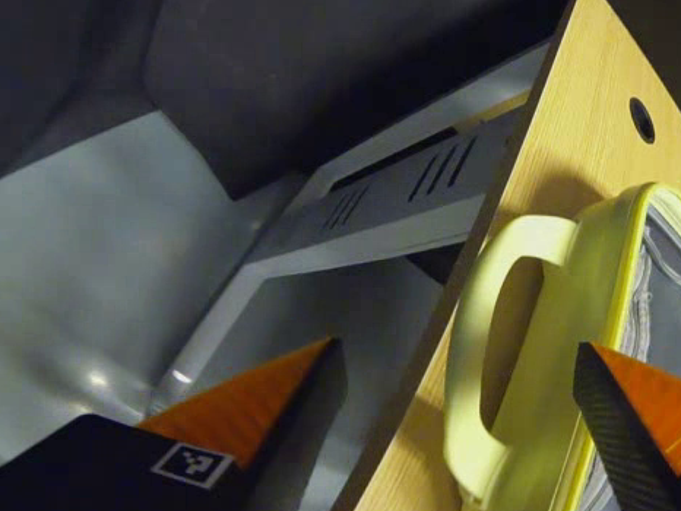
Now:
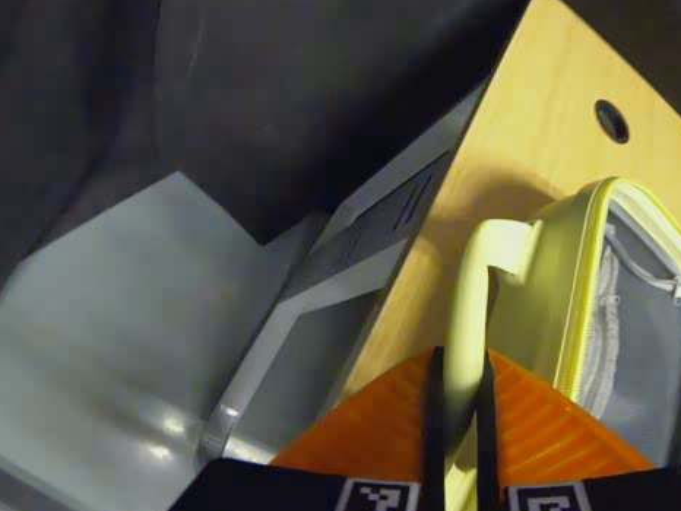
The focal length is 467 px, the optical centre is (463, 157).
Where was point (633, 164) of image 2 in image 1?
[657, 166]
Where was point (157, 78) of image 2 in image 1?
[165, 8]
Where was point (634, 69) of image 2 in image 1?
[656, 72]
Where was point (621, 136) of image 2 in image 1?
[649, 137]
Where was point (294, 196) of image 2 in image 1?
[277, 153]
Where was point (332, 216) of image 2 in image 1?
[309, 179]
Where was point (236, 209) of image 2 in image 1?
[214, 159]
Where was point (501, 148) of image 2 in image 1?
[560, 138]
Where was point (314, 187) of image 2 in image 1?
[300, 147]
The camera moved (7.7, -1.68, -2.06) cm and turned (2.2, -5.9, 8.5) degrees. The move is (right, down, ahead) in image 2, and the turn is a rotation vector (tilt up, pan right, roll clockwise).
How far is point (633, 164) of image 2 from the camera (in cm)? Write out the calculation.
Same point in image 1: (657, 166)
Lens distortion: too large to triangulate
Depth ≈ 50.1 cm
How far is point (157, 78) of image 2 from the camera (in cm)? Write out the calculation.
Same point in image 1: (165, 8)
Lens distortion: too large to triangulate
Depth ≈ 56.7 cm
